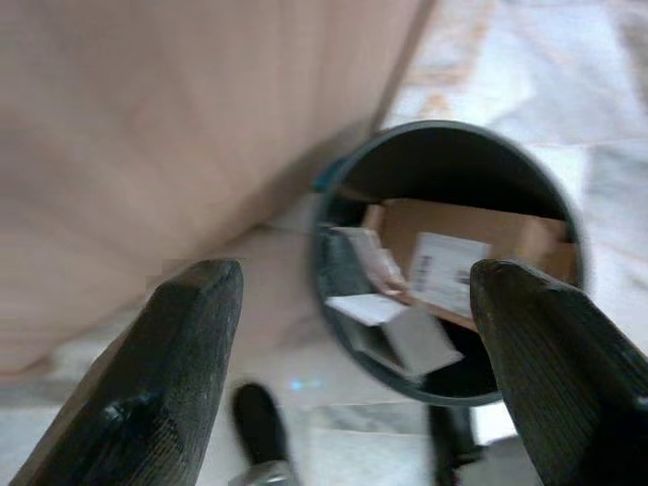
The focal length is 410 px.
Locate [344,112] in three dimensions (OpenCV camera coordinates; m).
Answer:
(0.019, -0.129, 0.415)

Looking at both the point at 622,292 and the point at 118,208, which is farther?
the point at 622,292

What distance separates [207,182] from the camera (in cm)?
35.0

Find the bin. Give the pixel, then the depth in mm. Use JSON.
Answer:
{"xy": [334, 192], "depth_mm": 402}

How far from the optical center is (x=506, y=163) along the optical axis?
45.7cm

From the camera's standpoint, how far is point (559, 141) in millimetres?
796

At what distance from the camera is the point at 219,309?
8.2 centimetres

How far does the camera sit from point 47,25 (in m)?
0.15

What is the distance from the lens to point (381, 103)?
0.46 meters

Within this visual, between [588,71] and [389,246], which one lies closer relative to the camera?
[389,246]

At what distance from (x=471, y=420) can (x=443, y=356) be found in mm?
338

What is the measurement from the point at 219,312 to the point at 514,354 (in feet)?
0.19

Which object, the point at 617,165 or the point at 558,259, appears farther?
the point at 617,165

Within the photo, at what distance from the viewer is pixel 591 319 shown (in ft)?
0.21

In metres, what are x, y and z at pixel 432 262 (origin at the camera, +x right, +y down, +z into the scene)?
(0.139, 0.029, 0.530)

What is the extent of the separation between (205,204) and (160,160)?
0.385 ft

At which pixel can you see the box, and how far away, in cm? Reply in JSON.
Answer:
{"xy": [450, 253], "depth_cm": 51.7}

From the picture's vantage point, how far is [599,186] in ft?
2.56

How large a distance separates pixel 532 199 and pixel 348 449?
436 millimetres
